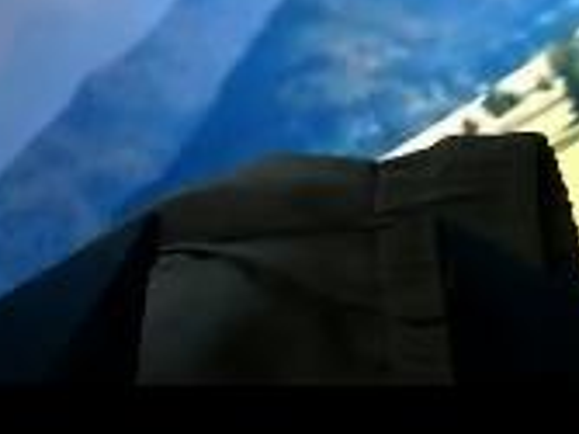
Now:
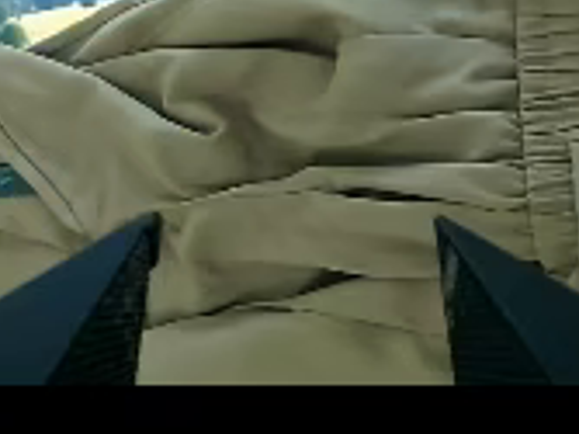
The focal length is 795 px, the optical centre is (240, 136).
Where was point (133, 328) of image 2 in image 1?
on the gripper
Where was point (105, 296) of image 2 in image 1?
on the gripper
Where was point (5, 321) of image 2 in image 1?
on the gripper
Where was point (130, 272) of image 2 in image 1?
on the gripper
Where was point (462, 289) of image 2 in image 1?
on the gripper
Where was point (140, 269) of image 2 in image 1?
on the gripper
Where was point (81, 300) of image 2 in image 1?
on the gripper
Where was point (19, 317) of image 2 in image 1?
on the gripper
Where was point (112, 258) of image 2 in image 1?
on the gripper
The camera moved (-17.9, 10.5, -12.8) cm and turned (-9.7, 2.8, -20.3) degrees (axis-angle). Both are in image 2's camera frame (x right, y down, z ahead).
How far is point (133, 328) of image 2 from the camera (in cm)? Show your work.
Match in image 1: it moves with the camera, so can't triangulate
Depth: about 15.7 cm
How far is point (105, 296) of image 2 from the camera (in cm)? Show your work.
Match in image 1: it moves with the camera, so can't triangulate
Depth: about 13.6 cm
